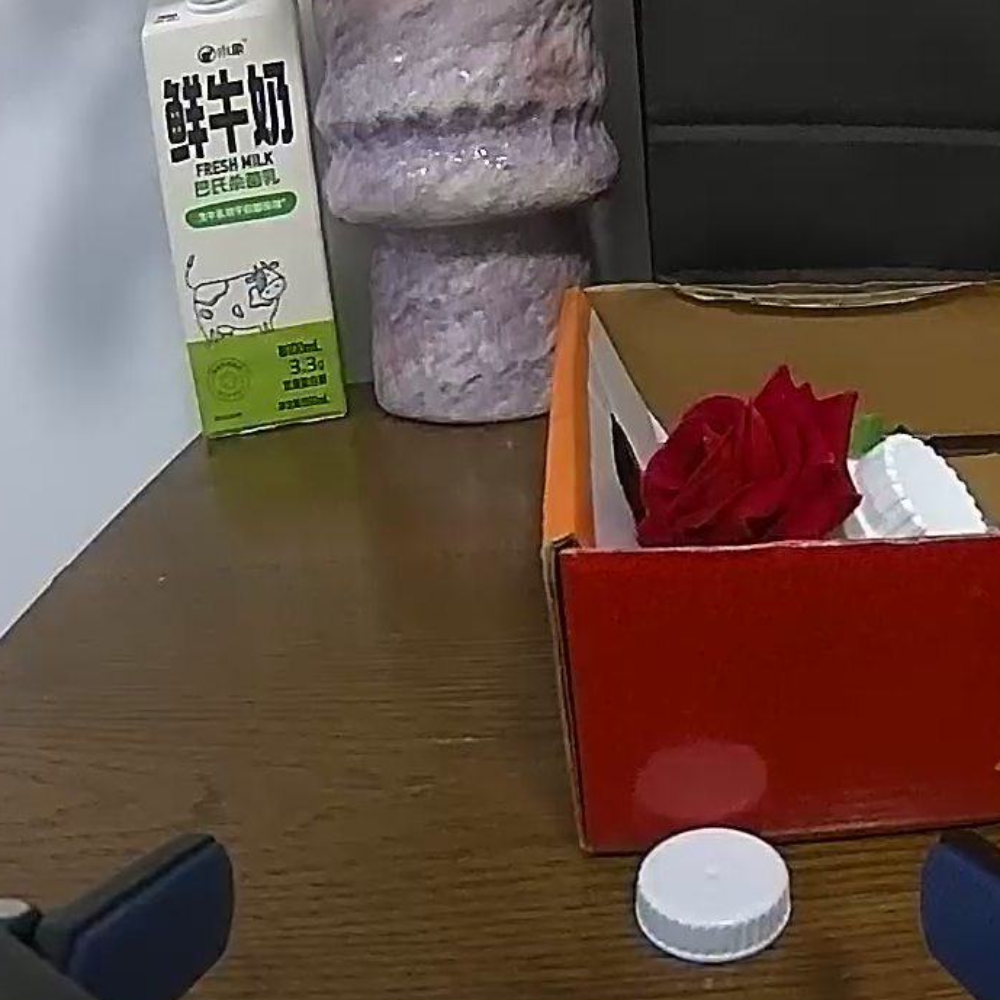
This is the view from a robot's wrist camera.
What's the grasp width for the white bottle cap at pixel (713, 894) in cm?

2.9

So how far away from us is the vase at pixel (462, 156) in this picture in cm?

41.2

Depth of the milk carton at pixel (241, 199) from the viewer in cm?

45.4

